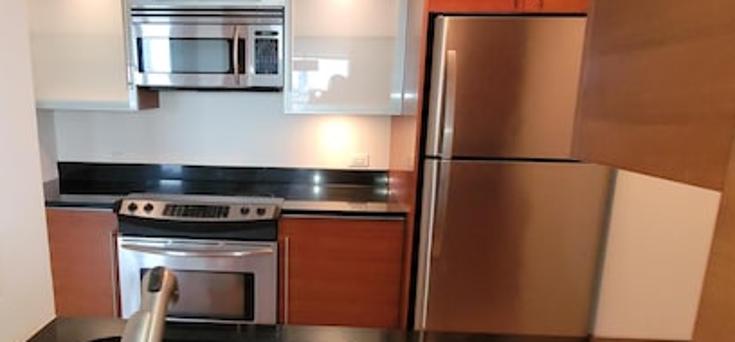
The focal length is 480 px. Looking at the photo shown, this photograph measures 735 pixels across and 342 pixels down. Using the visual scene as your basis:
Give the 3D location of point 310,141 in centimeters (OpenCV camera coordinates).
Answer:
(-34, -17, 276)

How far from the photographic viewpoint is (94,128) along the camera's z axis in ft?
8.71

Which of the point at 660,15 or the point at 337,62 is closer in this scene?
the point at 660,15

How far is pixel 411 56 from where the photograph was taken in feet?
7.41

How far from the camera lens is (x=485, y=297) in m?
2.19

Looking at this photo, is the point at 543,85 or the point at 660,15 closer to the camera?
the point at 660,15

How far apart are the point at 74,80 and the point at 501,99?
210 centimetres

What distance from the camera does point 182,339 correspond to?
0.96m

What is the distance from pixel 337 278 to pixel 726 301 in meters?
1.98

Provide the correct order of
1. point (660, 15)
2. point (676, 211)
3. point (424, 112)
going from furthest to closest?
1. point (424, 112)
2. point (676, 211)
3. point (660, 15)

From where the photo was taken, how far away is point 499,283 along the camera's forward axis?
2.19 metres

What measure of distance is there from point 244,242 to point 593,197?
5.06 feet

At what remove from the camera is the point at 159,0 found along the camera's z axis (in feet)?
7.47

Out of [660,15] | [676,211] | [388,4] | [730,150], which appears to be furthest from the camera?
[388,4]

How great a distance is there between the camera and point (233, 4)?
7.55 feet

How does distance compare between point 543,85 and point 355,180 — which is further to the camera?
point 355,180

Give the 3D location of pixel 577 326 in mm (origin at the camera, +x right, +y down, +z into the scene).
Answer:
(926, 706, 2311)

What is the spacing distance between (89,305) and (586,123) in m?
2.38

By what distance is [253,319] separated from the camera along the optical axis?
2341mm

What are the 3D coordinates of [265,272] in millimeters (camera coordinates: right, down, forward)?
(-500, 494, 2279)

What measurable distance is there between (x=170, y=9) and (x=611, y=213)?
220 cm

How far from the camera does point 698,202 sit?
65.2 inches

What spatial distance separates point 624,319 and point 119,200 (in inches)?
89.9
